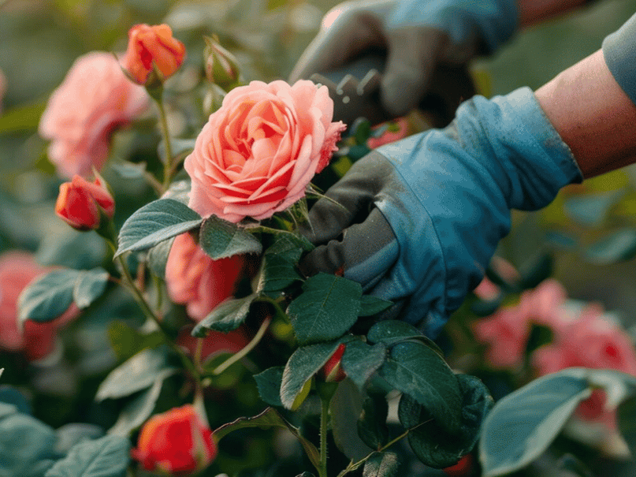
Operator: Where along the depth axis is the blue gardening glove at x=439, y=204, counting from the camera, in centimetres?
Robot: 56.3 centimetres
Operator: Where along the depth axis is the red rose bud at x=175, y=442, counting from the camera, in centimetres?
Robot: 54.7 centimetres
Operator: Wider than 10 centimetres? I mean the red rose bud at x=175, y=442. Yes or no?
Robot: no
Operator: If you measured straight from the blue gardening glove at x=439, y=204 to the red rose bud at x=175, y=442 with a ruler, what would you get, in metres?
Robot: 0.191 metres
